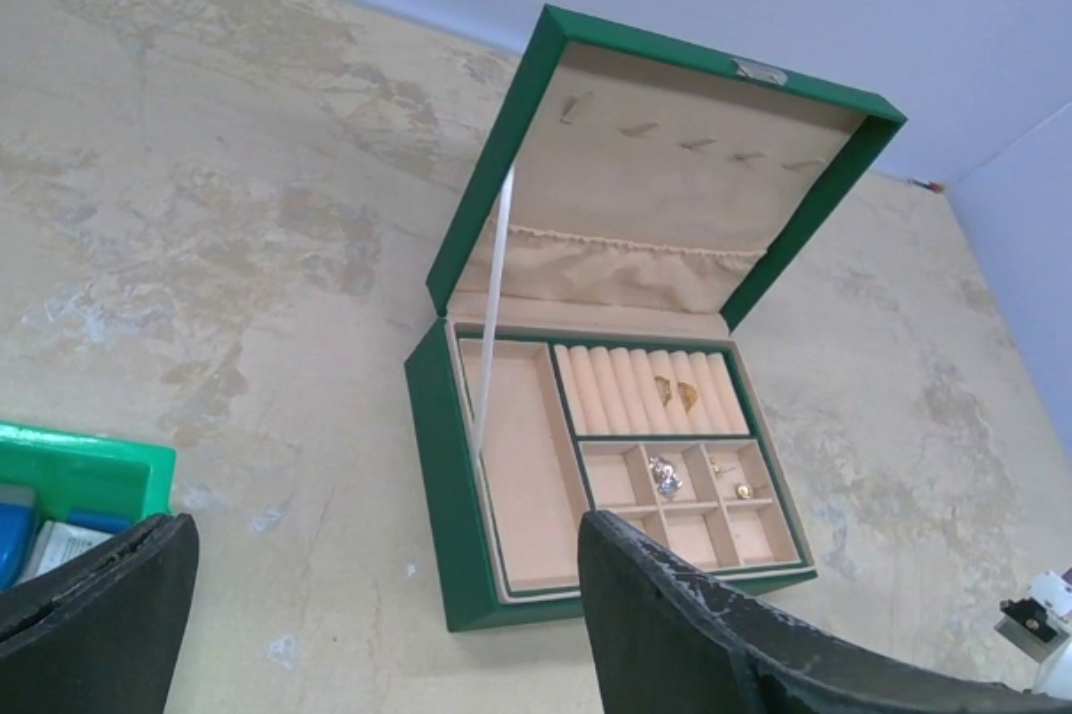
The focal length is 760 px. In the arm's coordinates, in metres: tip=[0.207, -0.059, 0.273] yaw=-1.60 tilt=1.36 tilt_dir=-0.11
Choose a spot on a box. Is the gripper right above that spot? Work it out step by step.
Box: at (675, 155)
Going straight down, the gripper lands at: (207, 706)
Gap right in the image ≈ 0.193 m
Gap up in the image ≈ 0.273 m
Image right, in the arm's axes = (cos(yaw), sin(yaw)) = (cos(-1.60), sin(-1.60)) = (-0.029, -1.000)
Image up, in the arm's axes = (-sin(yaw), cos(yaw)) = (1.000, -0.029)
Move = gap right × image right + gap up × image up = 0.193 × (-0.029, -1.000) + 0.273 × (1.000, -0.029) = (0.267, -0.201) m
New position = tip + move = (0.207, -0.059) + (0.267, -0.201) = (0.474, -0.260) m
Distance to move = √(0.267² + (-0.201)²) = 0.334 m
Lined up (within 0.02 m)? 0.334 ≥ 0.02, so no
